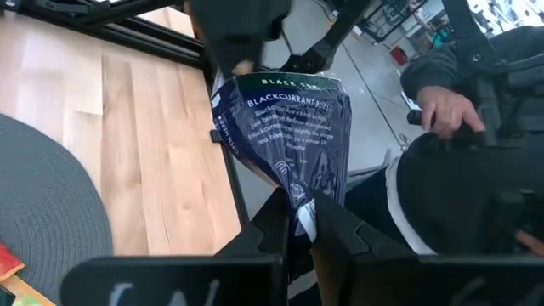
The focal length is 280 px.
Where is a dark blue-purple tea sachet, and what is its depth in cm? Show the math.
Position in the image: (282, 111)
Endpoints: (257, 173), (350, 121)
Span in pixels = √((350 - 257)² + (173 - 121)²) = 107 px
Actual span ≈ 4.6 cm
Depth = focal length × actual span / span in pixels = 280 × 4.6 / 107 = 12.0 cm
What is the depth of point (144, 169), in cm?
39.9
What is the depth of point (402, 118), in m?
4.153
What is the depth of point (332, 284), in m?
0.072
